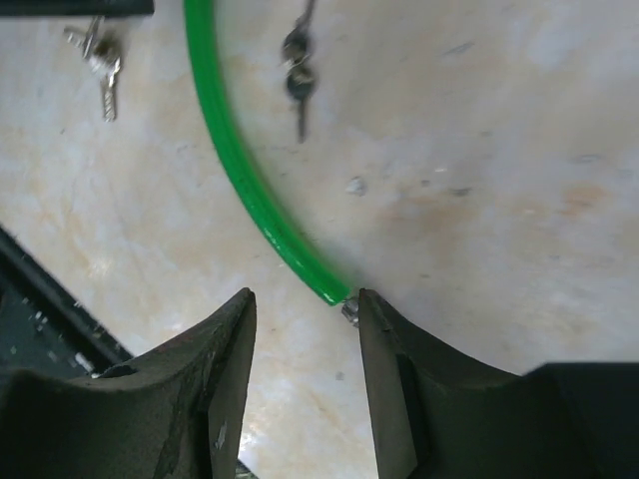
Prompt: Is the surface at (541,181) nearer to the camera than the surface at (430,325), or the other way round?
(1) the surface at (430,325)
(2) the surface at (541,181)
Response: (2) the surface at (541,181)

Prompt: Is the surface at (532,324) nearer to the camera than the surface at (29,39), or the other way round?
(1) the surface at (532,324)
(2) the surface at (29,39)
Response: (1) the surface at (532,324)

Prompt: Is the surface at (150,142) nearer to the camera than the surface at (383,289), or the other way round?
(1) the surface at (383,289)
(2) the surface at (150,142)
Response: (1) the surface at (383,289)

